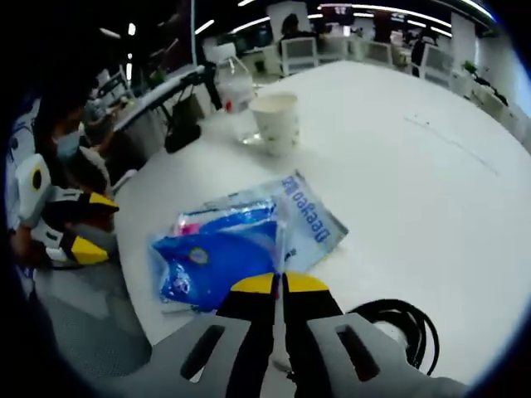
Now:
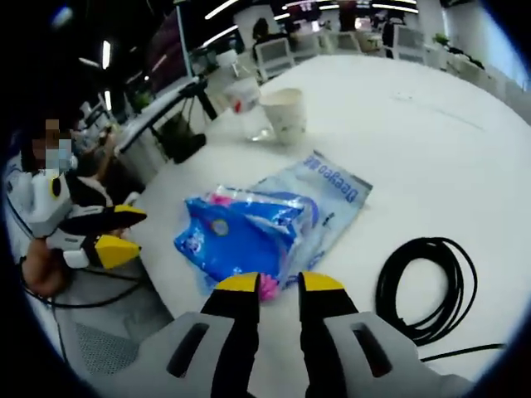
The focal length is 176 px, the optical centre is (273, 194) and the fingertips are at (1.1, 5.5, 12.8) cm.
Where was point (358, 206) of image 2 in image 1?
[327, 250]
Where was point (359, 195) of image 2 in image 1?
[331, 237]
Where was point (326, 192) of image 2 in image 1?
[296, 224]
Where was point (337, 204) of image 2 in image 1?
[304, 241]
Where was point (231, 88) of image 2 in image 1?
[229, 84]
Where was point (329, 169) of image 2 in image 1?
[305, 198]
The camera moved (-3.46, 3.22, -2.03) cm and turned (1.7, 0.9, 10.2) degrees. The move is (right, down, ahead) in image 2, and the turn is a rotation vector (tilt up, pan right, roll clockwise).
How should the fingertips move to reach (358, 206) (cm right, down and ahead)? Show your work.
Match in image 1: (327, 250)
Lens distortion: small
With the camera's turn undone = (327, 250) rotated by (-1.7, -0.9, -10.2) degrees = (334, 245)
Parallax in y = 245 − 206 = 39 px
Pixels from centre = 245 − 194 = 51 px
Depth = (focal length × move down − pixels from centre × move ahead) / parallax = (176 × 3.22 − 51 × (-2.03)) / 39 = (566.72 − (-103.53)) / 39 = 670.25 / 39 = 17.2 cm
Right of the camera ≈ 9.1 cm
Down from the camera ≈ 1.3 cm
From the fingertips = (right, down, depth) − fingertips = (9.1, 1.3, 17.2) − (1.1, 5.5, 12.8) = (8.0, -4.2, 4.4) cm
If I closed now, would that point be between the fingertips? no
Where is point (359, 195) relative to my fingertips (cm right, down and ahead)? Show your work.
Match in image 1: (331, 237)
Lens distortion: small
With the camera's turn undone = (331, 237) rotated by (-1.7, -0.9, -10.2) degrees = (336, 232)
Parallax in y = 232 − 195 = 37 px
Pixels from centre = 232 − 194 = 38 px
Depth = (focal length × move down − pixels from centre × move ahead) / parallax = (176 × 3.22 − 38 × (-2.03)) / 37 = (566.72 − (-77.14)) / 37 = 643.86 / 37 = 17.4 cm
Right of the camera ≈ 9.3 cm
Down from the camera ≈ 0.0 cm
From the fingertips = (right, down, depth) − fingertips = (9.3, 0.0, 17.4) − (1.1, 5.5, 12.8) = (8.2, -5.5, 4.6) cm
If I closed now, would that point be between the fingertips? no
